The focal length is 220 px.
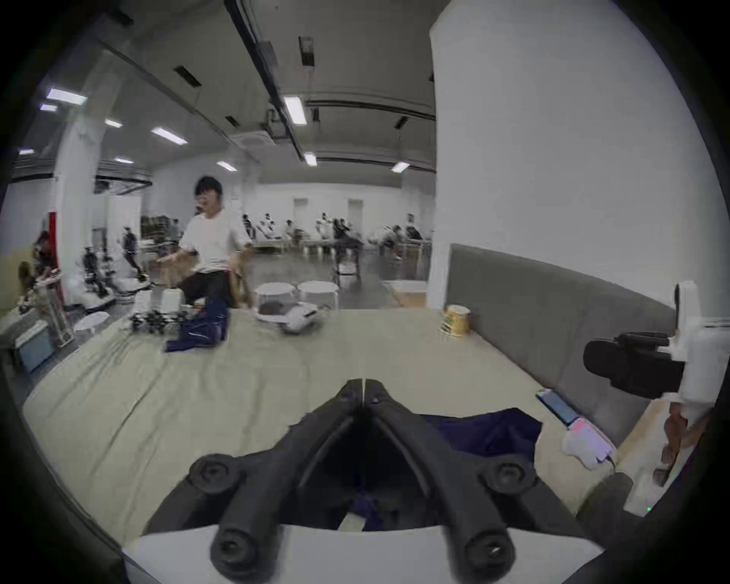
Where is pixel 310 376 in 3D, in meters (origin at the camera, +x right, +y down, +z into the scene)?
(-0.159, 0.242, 0.583)

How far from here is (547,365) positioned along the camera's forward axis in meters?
0.512

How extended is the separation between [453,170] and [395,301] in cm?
191.5

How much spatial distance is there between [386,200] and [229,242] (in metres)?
6.767

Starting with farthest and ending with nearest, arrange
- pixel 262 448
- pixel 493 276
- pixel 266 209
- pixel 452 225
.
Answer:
pixel 266 209, pixel 452 225, pixel 493 276, pixel 262 448

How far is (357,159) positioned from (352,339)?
788.8cm

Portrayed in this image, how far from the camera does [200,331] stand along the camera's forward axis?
26.25 inches

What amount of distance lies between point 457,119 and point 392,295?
233.4 cm

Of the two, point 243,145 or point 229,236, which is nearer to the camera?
point 229,236

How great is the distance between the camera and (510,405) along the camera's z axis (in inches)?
18.07

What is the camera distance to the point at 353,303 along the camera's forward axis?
280.7 cm

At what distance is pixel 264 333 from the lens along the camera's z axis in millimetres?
805

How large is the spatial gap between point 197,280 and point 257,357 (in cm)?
99.5

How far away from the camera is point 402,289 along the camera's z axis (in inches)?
130.01

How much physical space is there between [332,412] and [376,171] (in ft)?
26.868

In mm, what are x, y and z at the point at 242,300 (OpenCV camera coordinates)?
(-905, 59, 1424)

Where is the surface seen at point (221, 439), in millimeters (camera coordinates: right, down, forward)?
(-306, 312, 323)

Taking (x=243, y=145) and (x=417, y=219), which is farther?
(x=417, y=219)

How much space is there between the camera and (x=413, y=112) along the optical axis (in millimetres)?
3627

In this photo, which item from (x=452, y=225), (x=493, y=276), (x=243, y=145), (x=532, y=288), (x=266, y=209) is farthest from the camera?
(x=266, y=209)

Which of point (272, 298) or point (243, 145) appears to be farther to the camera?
point (243, 145)

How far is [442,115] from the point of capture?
121.1 cm

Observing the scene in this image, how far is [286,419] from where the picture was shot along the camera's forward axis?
421 millimetres
